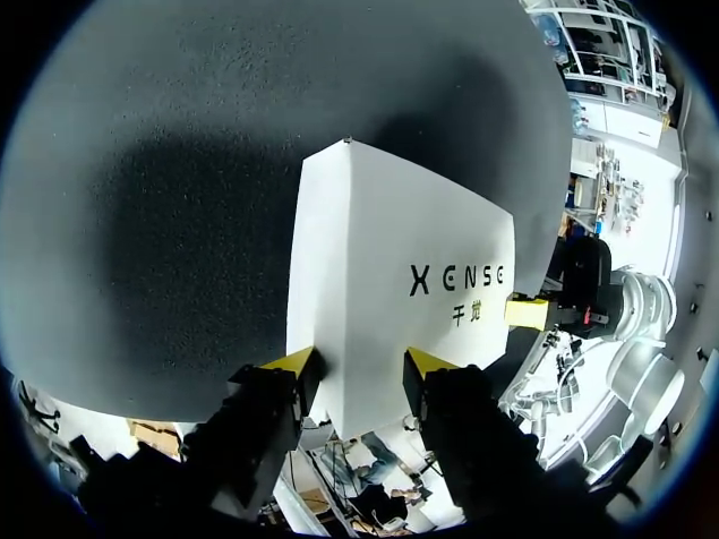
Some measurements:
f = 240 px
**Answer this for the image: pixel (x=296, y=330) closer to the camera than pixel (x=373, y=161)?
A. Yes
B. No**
B

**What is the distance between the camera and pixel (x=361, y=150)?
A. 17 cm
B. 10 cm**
B

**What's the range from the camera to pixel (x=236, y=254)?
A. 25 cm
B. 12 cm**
B

